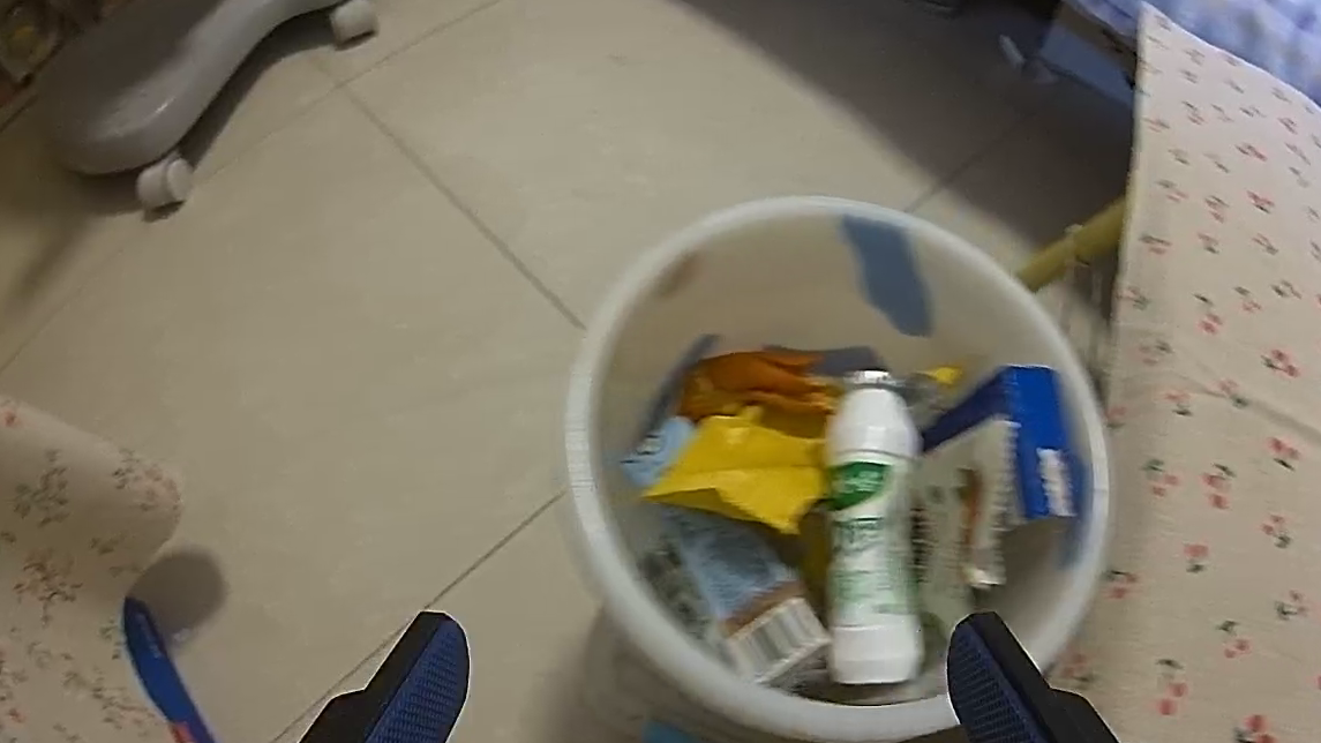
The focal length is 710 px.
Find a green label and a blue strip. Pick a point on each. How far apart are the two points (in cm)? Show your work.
Green label: at (870, 532), depth ≈ 24.1 cm
Blue strip: at (170, 682), depth ≈ 40.5 cm
Gap in the image plane ≈ 49.9 cm
Depth gap = 40.5 - 24.1 = 16.4 cm
Distance = sqrt(gap in the image plane^2 + depth gap^2) = sqrt(49.9^2 + 16.4^2) = 52.5 cm
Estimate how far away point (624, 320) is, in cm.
22.1
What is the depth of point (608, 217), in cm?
62.5
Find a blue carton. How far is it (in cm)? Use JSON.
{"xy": [1041, 440], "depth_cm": 22.4}
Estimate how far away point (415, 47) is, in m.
0.720
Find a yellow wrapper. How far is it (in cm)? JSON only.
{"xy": [735, 474], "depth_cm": 25.4}
